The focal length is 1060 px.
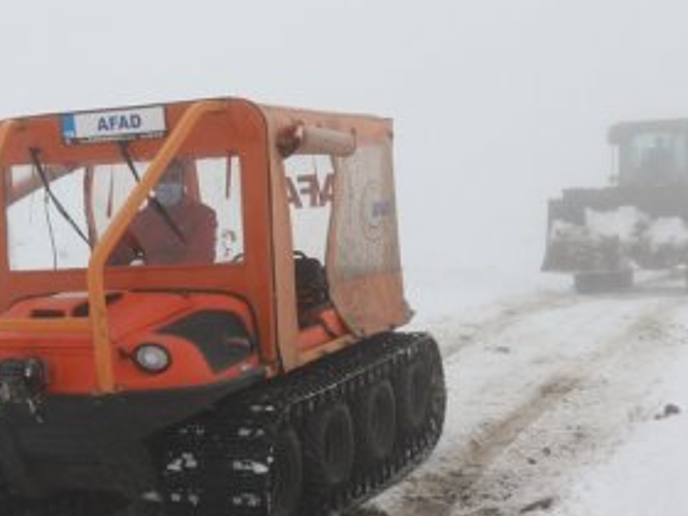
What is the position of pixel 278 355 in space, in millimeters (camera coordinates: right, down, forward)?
(-391, 579, 6283)

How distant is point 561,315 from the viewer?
1520 centimetres

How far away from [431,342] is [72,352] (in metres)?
3.61

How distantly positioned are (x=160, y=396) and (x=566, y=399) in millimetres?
5261

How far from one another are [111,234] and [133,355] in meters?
0.66

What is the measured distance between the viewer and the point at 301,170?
6918mm

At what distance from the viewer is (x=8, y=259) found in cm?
687

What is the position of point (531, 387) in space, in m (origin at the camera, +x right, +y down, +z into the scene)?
(1.79, 1.25, 10.36)

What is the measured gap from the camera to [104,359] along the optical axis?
5386 millimetres

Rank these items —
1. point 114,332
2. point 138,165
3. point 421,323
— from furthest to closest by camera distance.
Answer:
point 421,323
point 138,165
point 114,332

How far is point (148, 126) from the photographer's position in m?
6.19

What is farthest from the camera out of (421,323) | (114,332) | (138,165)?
(421,323)

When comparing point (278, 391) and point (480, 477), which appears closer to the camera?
point (278, 391)

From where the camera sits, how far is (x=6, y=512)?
20.3 ft

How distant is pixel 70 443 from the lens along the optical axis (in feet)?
18.6

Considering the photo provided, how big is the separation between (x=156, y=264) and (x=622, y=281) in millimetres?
14399

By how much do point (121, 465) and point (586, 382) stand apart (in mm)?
5957

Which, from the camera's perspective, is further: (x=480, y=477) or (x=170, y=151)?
(x=480, y=477)

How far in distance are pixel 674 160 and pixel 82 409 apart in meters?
18.1

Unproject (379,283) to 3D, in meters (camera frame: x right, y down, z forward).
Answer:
(0.26, 0.20, 8.16)

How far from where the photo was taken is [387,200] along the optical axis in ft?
27.6

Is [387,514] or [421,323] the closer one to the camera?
[387,514]

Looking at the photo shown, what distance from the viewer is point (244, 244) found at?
20.9ft
